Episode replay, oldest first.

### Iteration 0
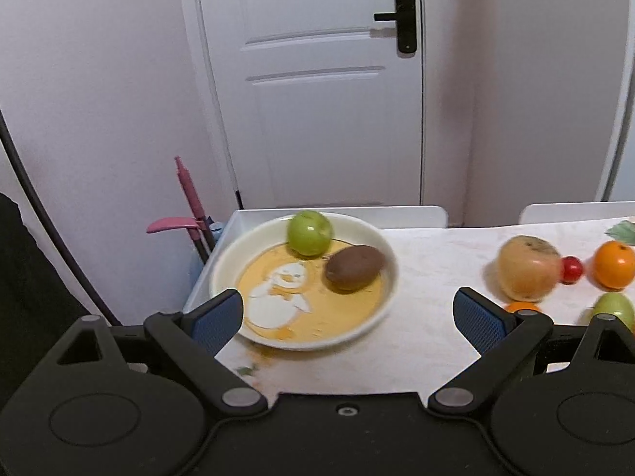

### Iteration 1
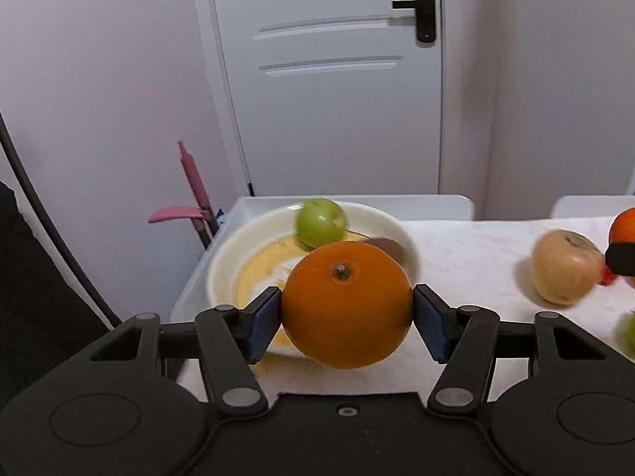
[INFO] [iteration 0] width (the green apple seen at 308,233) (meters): 0.05
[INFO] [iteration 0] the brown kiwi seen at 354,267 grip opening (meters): 0.05
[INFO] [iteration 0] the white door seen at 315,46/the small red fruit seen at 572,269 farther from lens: white door
